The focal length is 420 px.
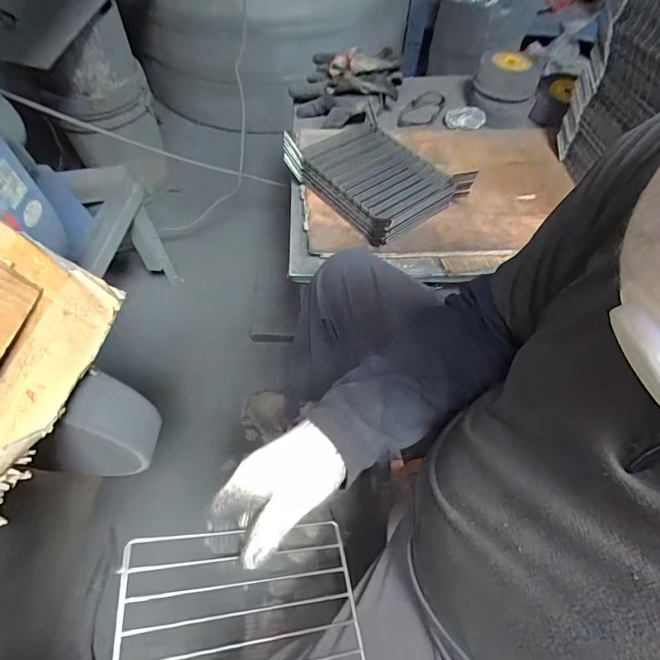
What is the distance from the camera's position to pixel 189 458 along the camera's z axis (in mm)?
968

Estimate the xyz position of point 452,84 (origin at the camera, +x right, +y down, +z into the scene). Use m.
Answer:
(0.319, -0.642, 1.086)

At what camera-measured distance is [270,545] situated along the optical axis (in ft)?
1.134

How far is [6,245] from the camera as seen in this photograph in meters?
0.319

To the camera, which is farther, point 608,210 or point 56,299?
point 56,299

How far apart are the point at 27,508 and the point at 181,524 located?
1.012 feet

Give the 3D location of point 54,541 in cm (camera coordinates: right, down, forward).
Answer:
(-55.0, 42.2, 82.8)

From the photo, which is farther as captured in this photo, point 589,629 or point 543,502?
point 543,502

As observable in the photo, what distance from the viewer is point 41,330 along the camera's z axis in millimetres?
324

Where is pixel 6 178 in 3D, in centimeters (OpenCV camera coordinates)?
(-42.9, -20.0, 55.0)

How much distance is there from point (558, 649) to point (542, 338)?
0.197 m

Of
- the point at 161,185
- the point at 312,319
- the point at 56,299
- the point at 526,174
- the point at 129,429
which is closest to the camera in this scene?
the point at 56,299

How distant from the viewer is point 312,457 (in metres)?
0.370

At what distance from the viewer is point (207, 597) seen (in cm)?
49.0

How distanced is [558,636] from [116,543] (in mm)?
917

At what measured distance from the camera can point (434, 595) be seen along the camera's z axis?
0.412 metres

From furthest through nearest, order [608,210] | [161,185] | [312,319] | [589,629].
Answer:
[161,185]
[312,319]
[608,210]
[589,629]

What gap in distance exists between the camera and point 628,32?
72.8cm

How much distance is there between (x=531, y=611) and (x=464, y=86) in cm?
115.8

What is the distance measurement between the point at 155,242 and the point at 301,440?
3.027 feet

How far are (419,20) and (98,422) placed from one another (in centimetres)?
230.8

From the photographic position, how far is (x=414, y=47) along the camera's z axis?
1.868m

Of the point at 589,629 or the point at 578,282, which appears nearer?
the point at 589,629
